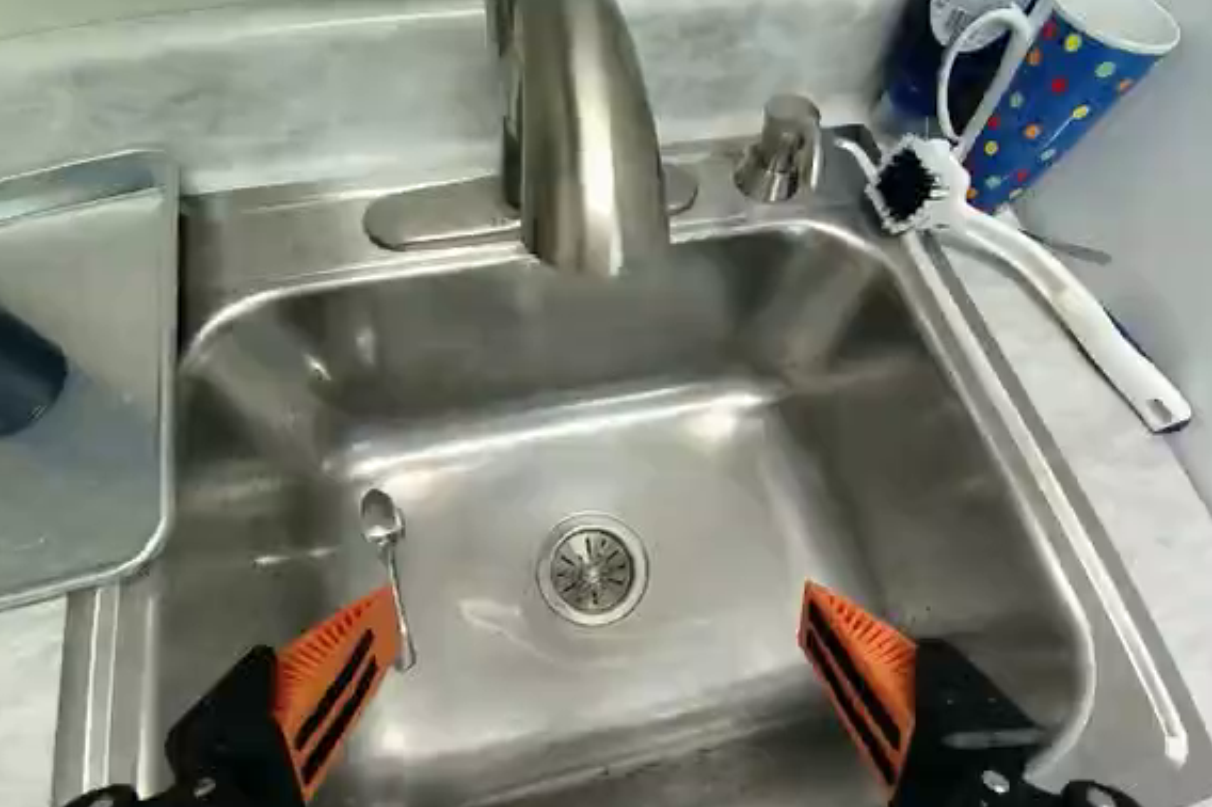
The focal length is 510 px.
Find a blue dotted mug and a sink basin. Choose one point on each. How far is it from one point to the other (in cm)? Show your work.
Blue dotted mug: at (1061, 86), depth ~ 33.0 cm
Sink basin: at (532, 489), depth ~ 55.5 cm
Offset across the image ~ 47.0 cm
Depth offset = 55.5 - 33.0 = 22.5 cm
Total distance = sqrt(offset across the image**2 + depth offset**2) = sqrt(47.0**2 + 22.5**2) = 52.1 cm
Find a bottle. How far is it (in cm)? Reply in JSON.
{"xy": [969, 11], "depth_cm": 36.2}
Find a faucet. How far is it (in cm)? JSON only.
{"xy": [589, 141], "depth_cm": 16.0}
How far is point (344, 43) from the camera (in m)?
0.346
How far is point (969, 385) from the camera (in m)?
0.377
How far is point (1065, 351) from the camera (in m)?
0.393
